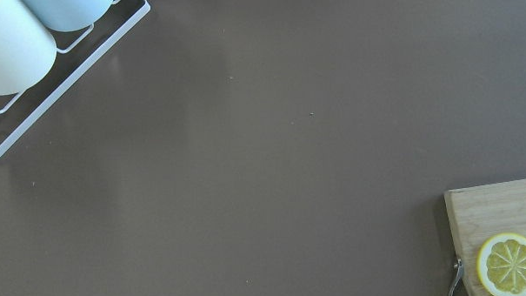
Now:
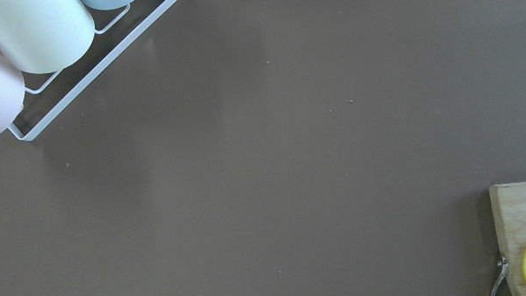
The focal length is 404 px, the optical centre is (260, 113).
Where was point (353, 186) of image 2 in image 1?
[315, 196]
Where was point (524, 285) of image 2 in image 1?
[479, 284]
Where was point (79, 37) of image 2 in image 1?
[41, 59]
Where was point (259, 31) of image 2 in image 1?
[222, 48]
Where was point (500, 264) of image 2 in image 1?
[456, 265]
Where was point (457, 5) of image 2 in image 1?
[410, 20]
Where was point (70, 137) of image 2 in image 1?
[36, 156]
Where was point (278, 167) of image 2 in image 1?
[243, 180]
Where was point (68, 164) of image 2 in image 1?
[34, 184]
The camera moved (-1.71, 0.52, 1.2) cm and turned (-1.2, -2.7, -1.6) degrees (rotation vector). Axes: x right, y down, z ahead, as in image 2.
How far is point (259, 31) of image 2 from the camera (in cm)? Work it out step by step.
Match in image 1: (222, 48)
Lens distortion: small
With the camera's turn undone = (222, 48) rotated by (1.2, 2.7, 1.6) degrees = (243, 39)
Shift in x = 243 - 259 = -16 px
Pixels from centre = 243 - 260 = -17 px
Depth = (focal length * move right - pixels from centre * move ahead) / shift = (404 * (-1.71) - (-17) * 1.2) / (-16) = (-690.84 - (-20.4)) / (-16) = -670.44 / (-16) = 41.9 cm
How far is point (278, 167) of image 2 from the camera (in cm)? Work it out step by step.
Match in image 1: (243, 180)
Lens distortion: small
With the camera's turn undone = (243, 180) rotated by (1.2, 2.7, 1.6) degrees = (260, 171)
Shift in x = 260 - 278 = -18 px
Pixels from centre = 260 - 260 = 0 px
Depth = (focal length * move right - pixels from centre * move ahead) / shift = (404 * (-1.71) - 0 * 1.2) / (-18) = (-690.84 - 0) / (-18) = -690.84 / (-18) = 38.4 cm
